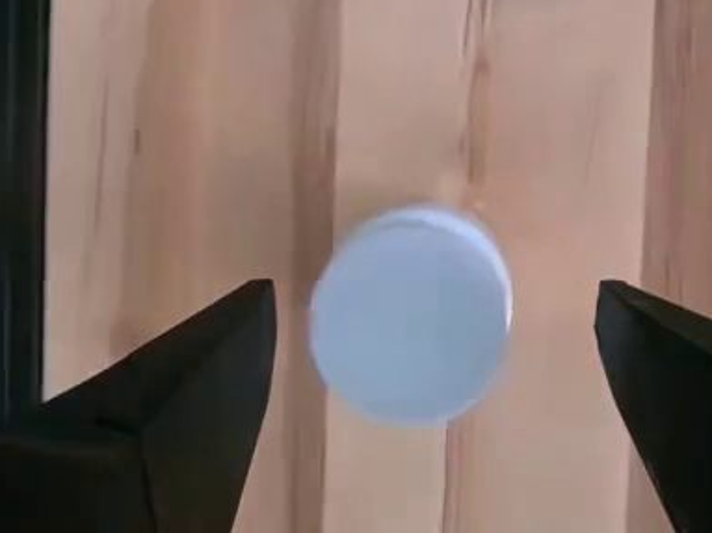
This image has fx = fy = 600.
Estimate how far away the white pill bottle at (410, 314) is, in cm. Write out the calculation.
True size ≈ 3.6 cm
Edge pixels: (311, 314), (512, 314)
Apparent size = 512 - 311 = 201 px
Depth = focal length × true size / apparent size = 600 × 3.6 / 201 = 10.7 cm
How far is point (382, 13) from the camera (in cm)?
17.3
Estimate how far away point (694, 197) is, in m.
0.16
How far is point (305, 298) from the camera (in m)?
0.18
